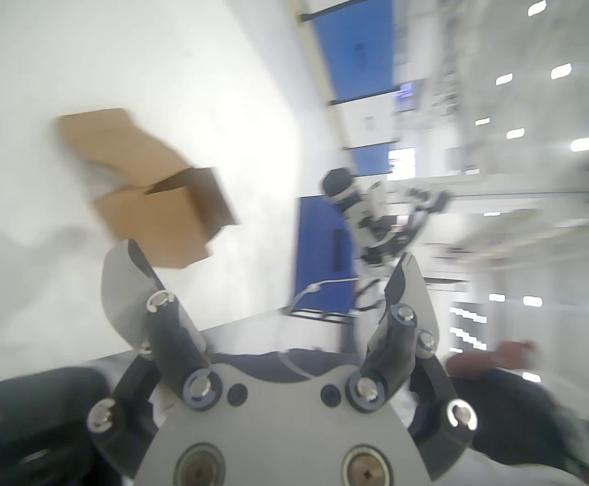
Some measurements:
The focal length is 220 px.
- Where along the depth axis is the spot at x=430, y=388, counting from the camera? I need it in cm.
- Roughly 7.3 cm.
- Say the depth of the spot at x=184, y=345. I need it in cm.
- Roughly 7.1 cm.
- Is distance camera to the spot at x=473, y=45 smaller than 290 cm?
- No.
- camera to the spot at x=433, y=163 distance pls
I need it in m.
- Roughly 5.671 m.
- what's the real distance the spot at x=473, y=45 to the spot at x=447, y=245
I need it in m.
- Roughly 4.944 m.
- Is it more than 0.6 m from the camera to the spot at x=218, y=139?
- No.
